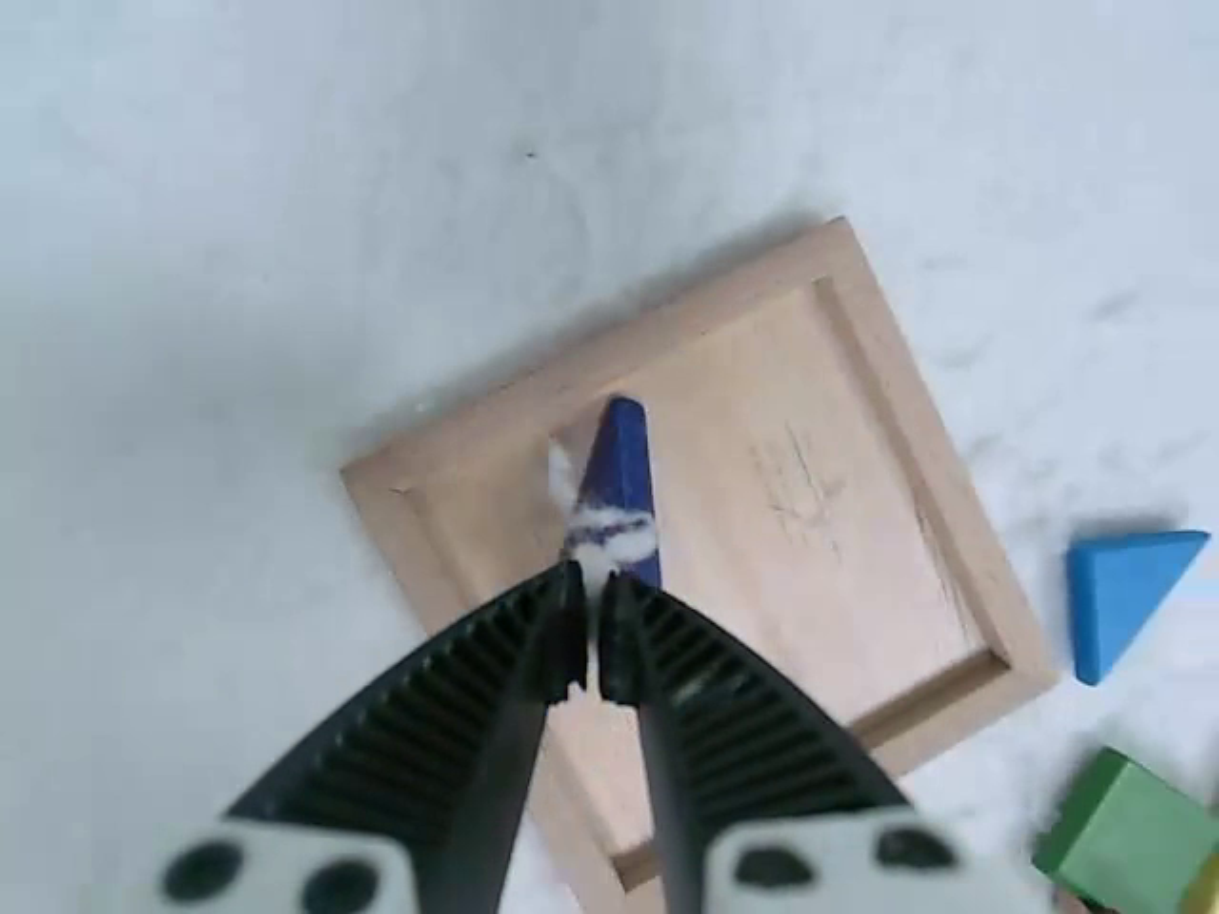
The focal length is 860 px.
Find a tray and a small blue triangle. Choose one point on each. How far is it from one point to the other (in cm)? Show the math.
Tray: at (896, 437), depth ≈ 19.7 cm
Small blue triangle: at (1128, 595), depth ≈ 20.4 cm
Gap in the image plane ≈ 6.8 cm
Depth gap = 20.4 − 19.7 = 0.7 cm
Distance = √(gap in the image plane² + depth gap²) = √(6.8² + 0.7²) = 6.8 cm
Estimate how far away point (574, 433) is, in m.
0.184
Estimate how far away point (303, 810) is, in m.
0.081
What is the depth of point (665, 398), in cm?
18.7
